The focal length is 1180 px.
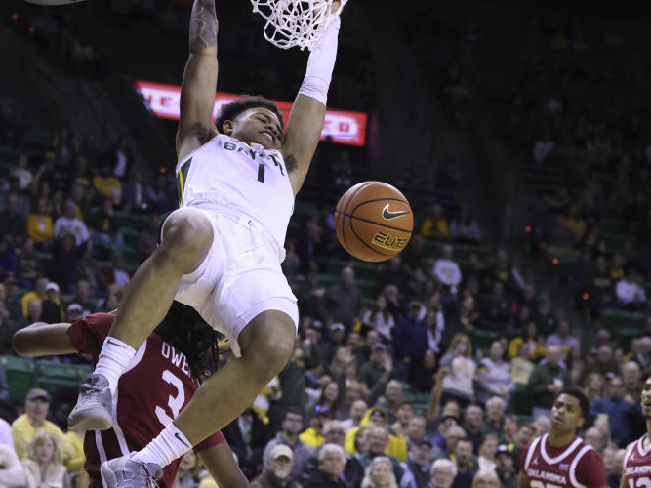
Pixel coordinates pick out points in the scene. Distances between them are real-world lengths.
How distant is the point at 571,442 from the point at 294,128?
3801 millimetres

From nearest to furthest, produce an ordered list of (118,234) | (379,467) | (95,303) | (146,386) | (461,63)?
1. (146,386)
2. (379,467)
3. (95,303)
4. (118,234)
5. (461,63)

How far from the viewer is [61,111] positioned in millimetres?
19032

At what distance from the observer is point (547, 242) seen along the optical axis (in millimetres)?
20237

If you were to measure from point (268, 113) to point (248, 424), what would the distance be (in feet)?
23.0

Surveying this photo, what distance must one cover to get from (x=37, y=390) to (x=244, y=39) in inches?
477

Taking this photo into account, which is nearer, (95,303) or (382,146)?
(95,303)

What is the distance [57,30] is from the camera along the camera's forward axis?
64.8ft

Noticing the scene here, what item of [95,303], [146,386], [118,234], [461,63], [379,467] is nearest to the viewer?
[146,386]

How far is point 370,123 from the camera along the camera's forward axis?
72.2 feet

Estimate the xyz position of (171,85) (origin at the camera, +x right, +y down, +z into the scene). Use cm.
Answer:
(-270, -278, 2064)

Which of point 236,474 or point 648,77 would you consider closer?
point 236,474

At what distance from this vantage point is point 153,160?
64.8 feet

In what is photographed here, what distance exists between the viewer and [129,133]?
1967cm

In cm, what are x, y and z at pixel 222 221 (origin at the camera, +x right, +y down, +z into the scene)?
(-41, -9, 465)

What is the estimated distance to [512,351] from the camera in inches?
634

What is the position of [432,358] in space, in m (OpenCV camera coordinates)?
(1.33, 1.42, 14.81)

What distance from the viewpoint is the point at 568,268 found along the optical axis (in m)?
19.7

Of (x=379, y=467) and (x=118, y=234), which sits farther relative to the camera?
(x=118, y=234)

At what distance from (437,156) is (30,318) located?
11202mm

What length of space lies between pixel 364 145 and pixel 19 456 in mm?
12799

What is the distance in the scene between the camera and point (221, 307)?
14.9 feet

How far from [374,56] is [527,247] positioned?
4.93m
